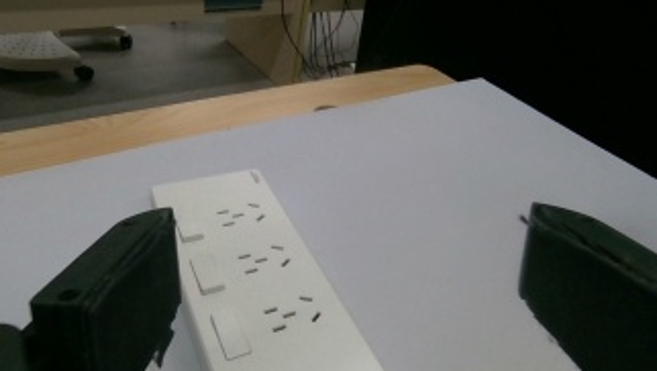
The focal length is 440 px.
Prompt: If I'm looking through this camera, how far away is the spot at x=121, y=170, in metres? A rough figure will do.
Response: 0.4m

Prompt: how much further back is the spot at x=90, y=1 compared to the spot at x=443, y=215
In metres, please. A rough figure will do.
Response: 0.8m

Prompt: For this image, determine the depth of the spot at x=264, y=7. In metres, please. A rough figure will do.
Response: 1.5m

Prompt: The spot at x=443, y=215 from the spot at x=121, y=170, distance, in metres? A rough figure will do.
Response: 0.3m

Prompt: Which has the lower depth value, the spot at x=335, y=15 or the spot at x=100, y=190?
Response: the spot at x=100, y=190

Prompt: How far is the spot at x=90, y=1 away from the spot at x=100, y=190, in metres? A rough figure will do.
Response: 1.2m

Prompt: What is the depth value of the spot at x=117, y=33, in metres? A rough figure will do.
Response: 1.9m

